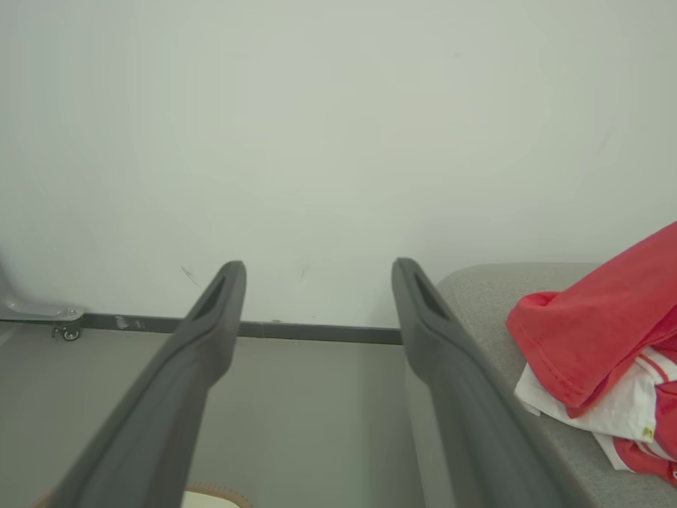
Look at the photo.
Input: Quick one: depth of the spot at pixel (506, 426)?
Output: 6 centimetres
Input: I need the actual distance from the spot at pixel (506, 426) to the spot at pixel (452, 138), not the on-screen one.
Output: 69 centimetres
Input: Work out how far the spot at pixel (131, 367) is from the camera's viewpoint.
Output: 81 centimetres
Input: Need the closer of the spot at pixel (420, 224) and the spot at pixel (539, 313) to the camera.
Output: The spot at pixel (539, 313)
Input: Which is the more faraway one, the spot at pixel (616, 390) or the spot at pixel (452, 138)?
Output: The spot at pixel (452, 138)
